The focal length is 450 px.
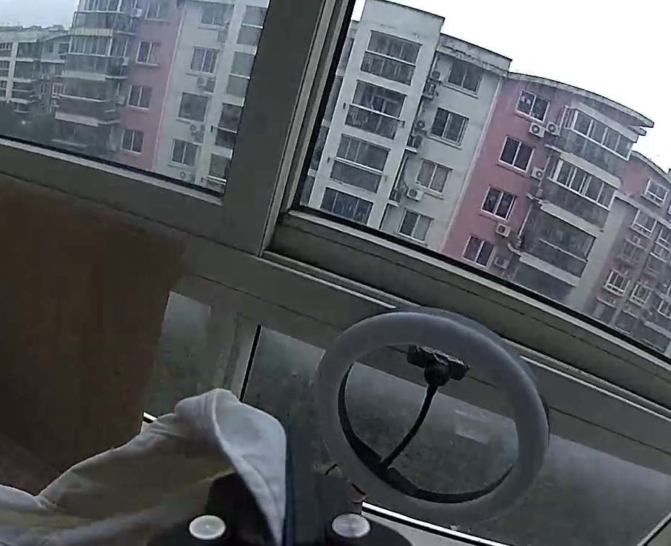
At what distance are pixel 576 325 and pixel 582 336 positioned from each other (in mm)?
18

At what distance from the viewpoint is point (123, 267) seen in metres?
0.482

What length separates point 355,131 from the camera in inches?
19.37

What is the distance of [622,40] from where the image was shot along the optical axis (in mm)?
392

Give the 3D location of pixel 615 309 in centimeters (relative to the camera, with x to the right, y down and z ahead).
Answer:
(36.2, 3.6, 50.0)

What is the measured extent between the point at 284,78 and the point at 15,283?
17.26 inches

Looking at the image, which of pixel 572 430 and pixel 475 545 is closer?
pixel 572 430

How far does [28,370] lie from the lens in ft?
1.700

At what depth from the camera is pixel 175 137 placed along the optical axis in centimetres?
49.6

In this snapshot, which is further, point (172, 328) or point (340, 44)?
point (172, 328)

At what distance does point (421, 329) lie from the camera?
36.7cm

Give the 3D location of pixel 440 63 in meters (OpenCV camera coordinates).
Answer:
(0.119, -0.229, 0.450)

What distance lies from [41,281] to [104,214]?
133 mm

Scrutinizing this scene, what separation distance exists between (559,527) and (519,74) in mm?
707

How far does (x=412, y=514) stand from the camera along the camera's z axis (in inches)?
17.23

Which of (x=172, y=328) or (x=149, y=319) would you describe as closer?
(x=149, y=319)

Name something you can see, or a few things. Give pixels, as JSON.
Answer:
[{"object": "large windows", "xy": [147, 35]}, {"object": "ring light", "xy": [434, 406]}]

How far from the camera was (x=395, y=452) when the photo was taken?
1.466 feet
